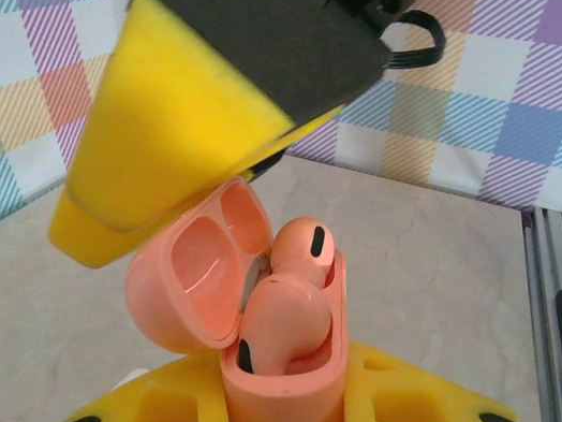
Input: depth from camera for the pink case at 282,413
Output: 62 millimetres
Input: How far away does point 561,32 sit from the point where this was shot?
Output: 570 millimetres
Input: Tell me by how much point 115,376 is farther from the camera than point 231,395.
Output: 342 millimetres
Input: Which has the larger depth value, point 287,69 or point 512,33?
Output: point 512,33
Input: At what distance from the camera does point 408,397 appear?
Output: 67 millimetres
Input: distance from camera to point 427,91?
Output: 678 millimetres
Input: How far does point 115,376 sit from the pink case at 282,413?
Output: 402 millimetres
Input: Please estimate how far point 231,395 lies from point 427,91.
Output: 697 millimetres
